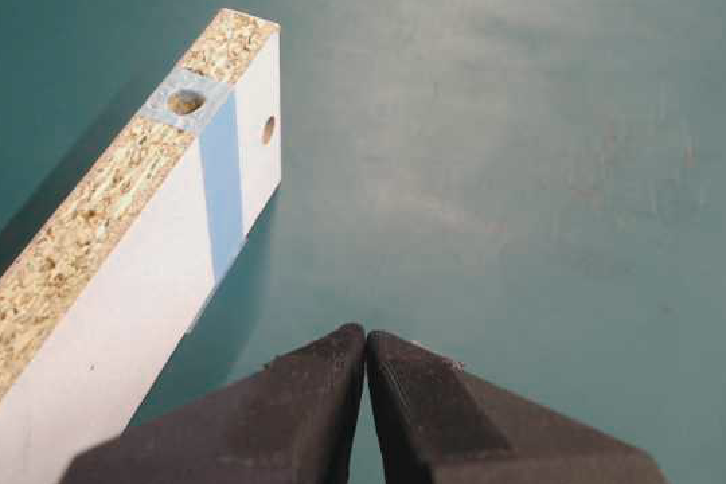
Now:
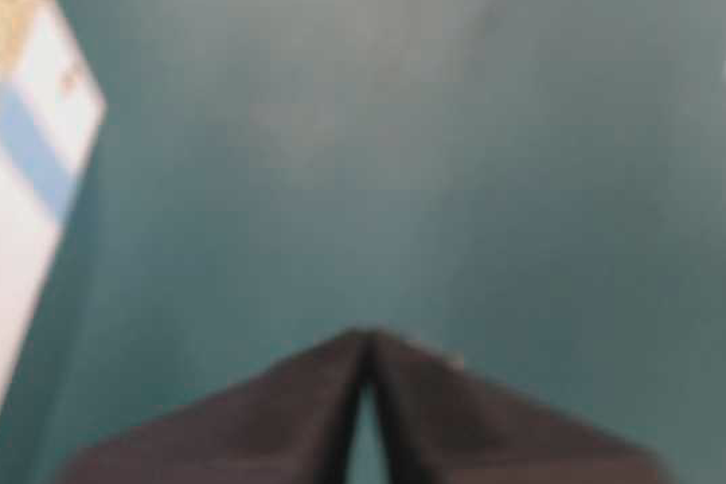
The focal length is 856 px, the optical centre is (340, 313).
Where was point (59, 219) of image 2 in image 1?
[222, 270]
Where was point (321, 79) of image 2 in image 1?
[521, 192]
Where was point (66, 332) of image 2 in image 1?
[204, 393]
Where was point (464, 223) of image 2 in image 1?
[677, 356]
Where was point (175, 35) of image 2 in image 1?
[371, 128]
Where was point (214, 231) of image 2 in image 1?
[389, 317]
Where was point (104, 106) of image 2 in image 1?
[286, 178]
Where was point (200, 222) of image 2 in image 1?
[375, 305]
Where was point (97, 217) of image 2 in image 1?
[261, 280]
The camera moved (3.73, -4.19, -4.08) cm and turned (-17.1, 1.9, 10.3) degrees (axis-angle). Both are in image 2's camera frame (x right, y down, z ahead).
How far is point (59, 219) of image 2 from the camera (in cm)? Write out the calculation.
In image 1: (222, 270)
Lens distortion: small
With the camera's turn undone = (222, 270) rotated by (17.1, -1.9, -10.3) degrees = (155, 29)
Disparity in y = 29 - 219 = -190 px
Pixels from centre = 29 - 313 = -284 px
Depth = (focal length × move down - pixels from centre × move ahead) / disparity = (856 × (-4.19) - (-284) × (-4.08)) / (-190) = (-3586.64 - 1158.72) / (-190) = -4745.36 / (-190) = 25.0 cm
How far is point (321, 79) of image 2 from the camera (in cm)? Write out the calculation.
In image 1: (521, 192)
Lens distortion: small
With the camera's turn undone = (521, 192) rotated by (17.1, -1.9, -10.3) degrees = (457, -118)
Disparity in y = -118 - 79 = -197 px
Pixels from centre = -118 - 313 = -431 px
Depth = (focal length × move down - pixels from centre × move ahead) / disparity = (856 × (-4.19) - (-431) × (-4.08)) / (-197) = (-3586.64 - 1758.48) / (-197) = -5345.12 / (-197) = 27.1 cm
